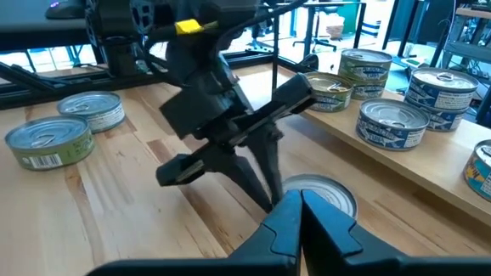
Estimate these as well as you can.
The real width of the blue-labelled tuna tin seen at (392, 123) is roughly 3.1in.
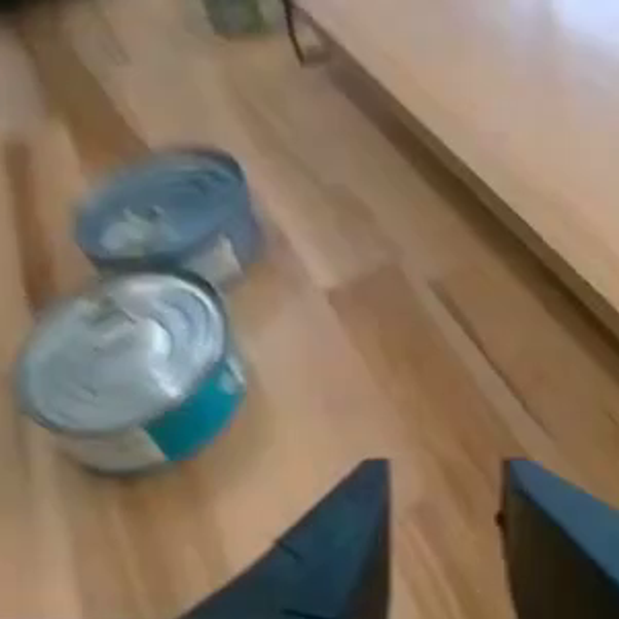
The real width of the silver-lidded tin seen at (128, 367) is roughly 3.1in.
